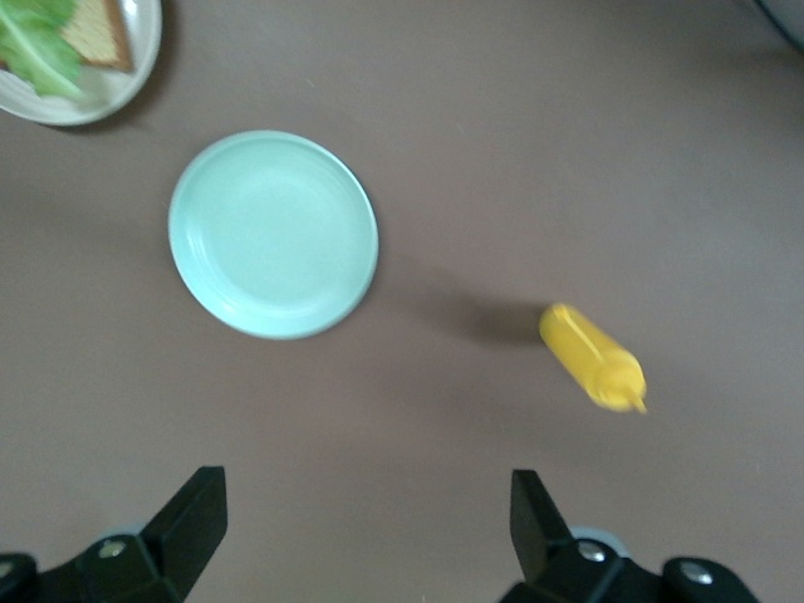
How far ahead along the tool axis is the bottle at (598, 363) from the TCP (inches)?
9.1
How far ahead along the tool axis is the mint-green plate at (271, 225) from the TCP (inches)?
13.2
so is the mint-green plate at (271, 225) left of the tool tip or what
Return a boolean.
true
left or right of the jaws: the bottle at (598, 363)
right
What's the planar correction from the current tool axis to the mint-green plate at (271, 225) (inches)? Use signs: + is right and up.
(-4.7, 3.9)
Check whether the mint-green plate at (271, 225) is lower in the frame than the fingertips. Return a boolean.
false
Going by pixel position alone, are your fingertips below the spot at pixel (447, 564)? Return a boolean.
false
